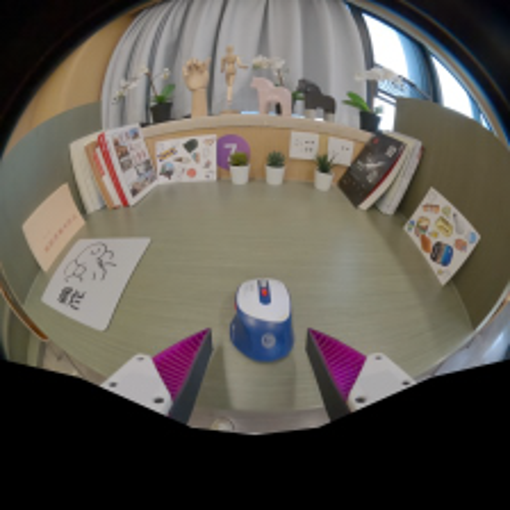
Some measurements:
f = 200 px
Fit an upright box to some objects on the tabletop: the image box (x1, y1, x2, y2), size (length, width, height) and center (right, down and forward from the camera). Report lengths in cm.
1. blue and white mouse: [230, 278, 294, 362], [10.0, 6.6, 4.0], [0.5, 7.1, 21.8] cm

